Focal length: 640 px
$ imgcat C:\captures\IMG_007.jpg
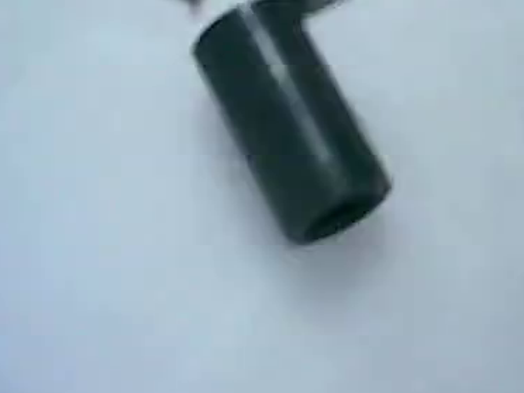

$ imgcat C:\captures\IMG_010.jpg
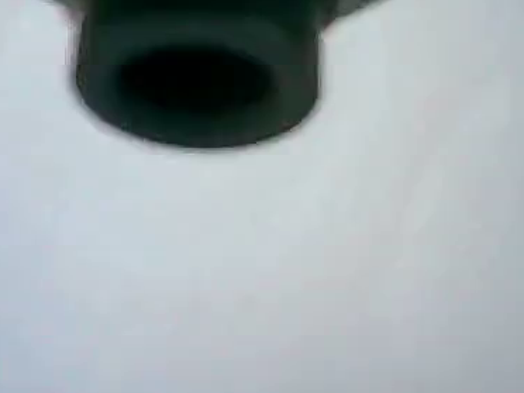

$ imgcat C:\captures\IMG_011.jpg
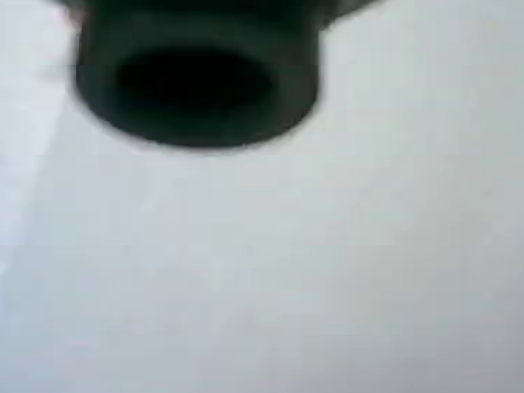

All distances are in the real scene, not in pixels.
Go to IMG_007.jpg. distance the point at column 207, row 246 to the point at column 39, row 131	7cm.
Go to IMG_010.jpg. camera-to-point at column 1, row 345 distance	25cm.
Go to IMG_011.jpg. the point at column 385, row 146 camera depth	23cm.
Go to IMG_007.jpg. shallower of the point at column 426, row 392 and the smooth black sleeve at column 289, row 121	The smooth black sleeve at column 289, row 121.
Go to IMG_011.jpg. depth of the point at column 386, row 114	23cm.
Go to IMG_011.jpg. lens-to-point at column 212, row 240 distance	23cm.
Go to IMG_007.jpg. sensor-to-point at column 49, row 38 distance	23cm.
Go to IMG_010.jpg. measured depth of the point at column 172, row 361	25cm.
